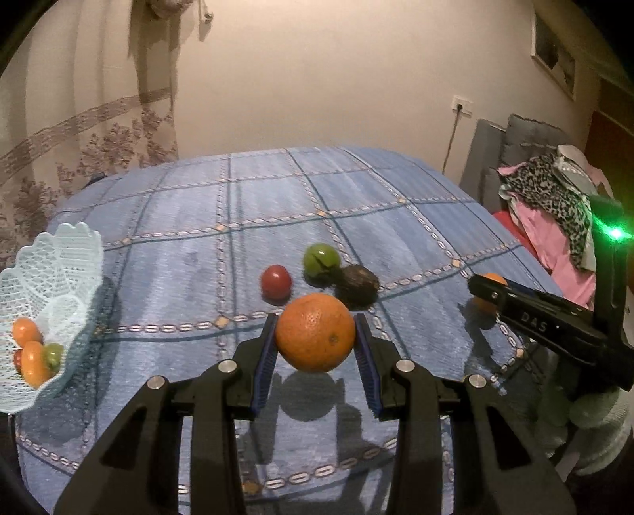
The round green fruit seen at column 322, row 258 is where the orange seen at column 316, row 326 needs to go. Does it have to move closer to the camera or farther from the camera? farther
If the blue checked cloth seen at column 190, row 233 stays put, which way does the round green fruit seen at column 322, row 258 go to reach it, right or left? left
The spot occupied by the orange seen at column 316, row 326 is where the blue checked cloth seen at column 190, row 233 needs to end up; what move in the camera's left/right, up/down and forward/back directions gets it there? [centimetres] right: 14.7 / down: 5.9 / back: 16.1
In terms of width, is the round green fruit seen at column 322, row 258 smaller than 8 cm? yep
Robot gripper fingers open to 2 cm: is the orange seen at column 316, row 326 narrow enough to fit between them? nope
